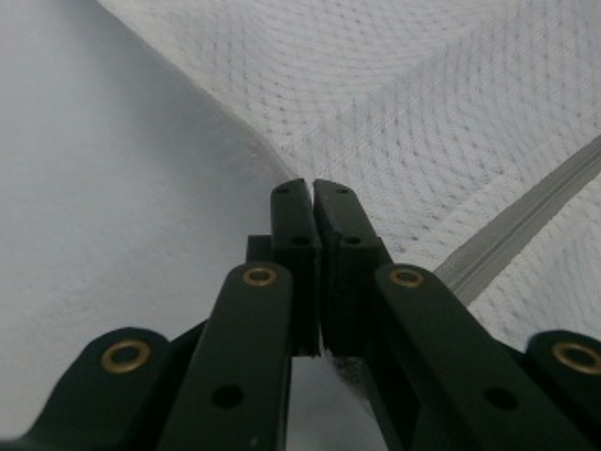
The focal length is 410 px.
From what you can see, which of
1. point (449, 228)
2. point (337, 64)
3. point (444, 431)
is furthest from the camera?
point (337, 64)

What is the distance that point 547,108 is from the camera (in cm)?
18.2

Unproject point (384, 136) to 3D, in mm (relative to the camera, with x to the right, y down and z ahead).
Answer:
(33, -35, 162)

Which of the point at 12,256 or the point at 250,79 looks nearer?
the point at 12,256

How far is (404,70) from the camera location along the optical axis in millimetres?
177

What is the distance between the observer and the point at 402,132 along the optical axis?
16.4 centimetres

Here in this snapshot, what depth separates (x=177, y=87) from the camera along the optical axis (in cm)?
15.7

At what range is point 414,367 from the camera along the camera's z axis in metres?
0.062

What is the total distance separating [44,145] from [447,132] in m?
0.154

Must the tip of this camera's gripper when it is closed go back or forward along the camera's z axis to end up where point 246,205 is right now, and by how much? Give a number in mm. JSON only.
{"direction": "forward", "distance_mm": 25}

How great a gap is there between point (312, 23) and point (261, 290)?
15.1 cm

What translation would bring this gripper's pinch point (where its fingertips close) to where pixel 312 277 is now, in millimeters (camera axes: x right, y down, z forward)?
(-2, 9, -26)

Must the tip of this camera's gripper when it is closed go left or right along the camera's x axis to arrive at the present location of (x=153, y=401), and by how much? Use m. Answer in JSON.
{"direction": "left", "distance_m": 0.025}

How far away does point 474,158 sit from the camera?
0.165 meters

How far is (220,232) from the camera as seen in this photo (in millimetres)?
136

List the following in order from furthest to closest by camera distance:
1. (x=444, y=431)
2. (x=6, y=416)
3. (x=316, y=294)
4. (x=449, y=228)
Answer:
(x=449, y=228) > (x=6, y=416) > (x=316, y=294) > (x=444, y=431)

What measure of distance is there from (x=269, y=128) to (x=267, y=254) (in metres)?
0.076

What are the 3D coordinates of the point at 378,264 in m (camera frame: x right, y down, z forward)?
(0.016, 0.008, 0.084)

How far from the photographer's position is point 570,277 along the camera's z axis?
0.467 feet

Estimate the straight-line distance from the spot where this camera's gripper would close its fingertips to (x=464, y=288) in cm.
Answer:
5.3

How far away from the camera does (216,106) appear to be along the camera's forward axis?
0.154 meters

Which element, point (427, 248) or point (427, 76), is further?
point (427, 76)

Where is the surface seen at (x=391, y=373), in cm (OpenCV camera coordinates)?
(1.7, 2.8, 7.8)

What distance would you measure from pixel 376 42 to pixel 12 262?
0.544ft

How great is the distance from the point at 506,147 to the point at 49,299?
0.177 meters

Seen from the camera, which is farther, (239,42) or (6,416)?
(239,42)

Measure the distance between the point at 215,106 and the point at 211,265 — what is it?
0.206 feet
